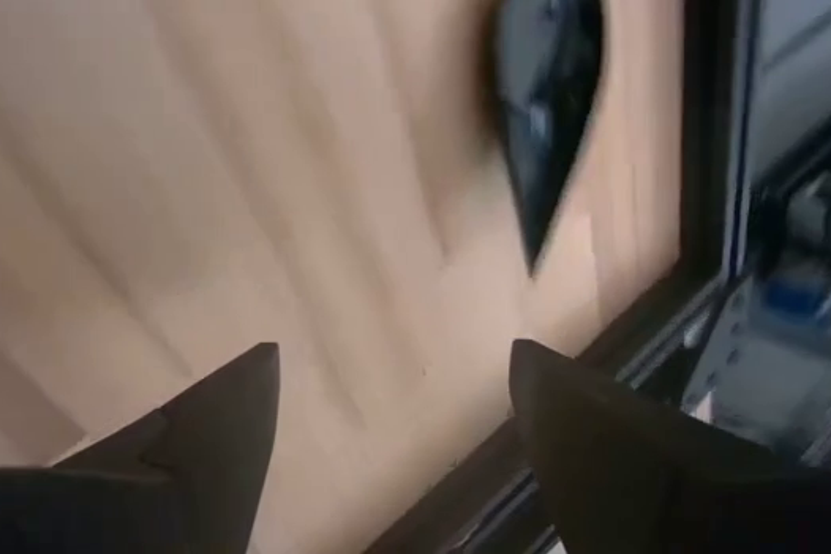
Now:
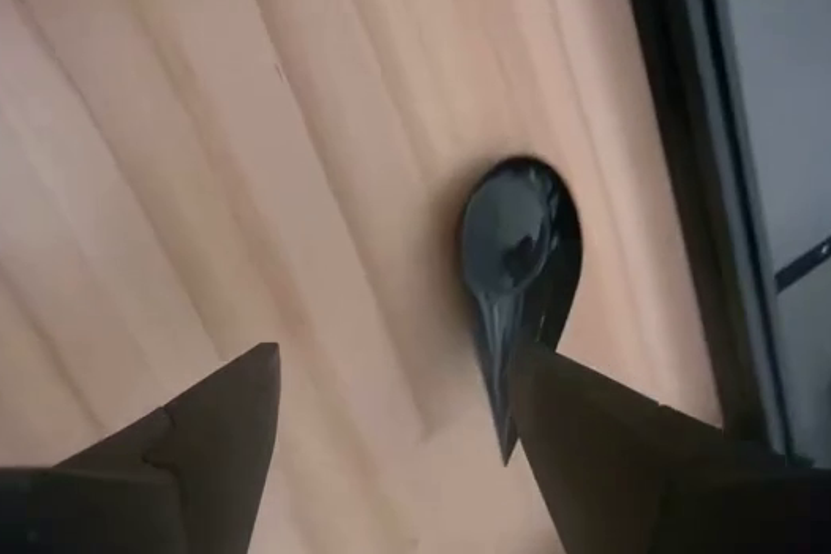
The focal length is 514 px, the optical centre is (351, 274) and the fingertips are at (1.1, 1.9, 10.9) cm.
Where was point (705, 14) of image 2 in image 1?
out of view
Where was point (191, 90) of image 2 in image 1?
out of view
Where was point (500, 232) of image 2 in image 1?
[540, 32]
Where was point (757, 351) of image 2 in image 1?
[729, 196]
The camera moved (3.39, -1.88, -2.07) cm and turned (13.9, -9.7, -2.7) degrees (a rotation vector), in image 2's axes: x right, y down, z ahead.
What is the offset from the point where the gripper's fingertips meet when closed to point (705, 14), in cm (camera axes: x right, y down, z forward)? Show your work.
Match in image 1: out of view, so can't triangulate
Estimated depth ≈ 17.6 cm
Right of the camera ≈ 12.3 cm
Down from the camera ≈ -9.0 cm
From the fingertips = (right, down, depth) − fingertips = (12.3, -9.0, 17.6) − (1.1, 1.9, 10.9) = (11.2, -10.9, 6.7) cm
Between the fingers? no
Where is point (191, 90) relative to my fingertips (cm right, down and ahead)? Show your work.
Match in image 1: out of view, so can't triangulate
Estimated depth ≈ 13.4 cm
Right of the camera = (x − centre x) × depth / focal length = (191 − 351) × 13.4 / 514 = -4.2 cm
Down from the camera = (y − centre y) × depth / focal length = (90 − 274) × 13.4 / 514 = -4.8 cm
From the fingertips = (right, down, depth) − fingertips = (-4.2, -4.8, 13.4) − (1.1, 1.9, 10.9) = (-5.3, -6.7, 2.5) cm
Between the fingers? no
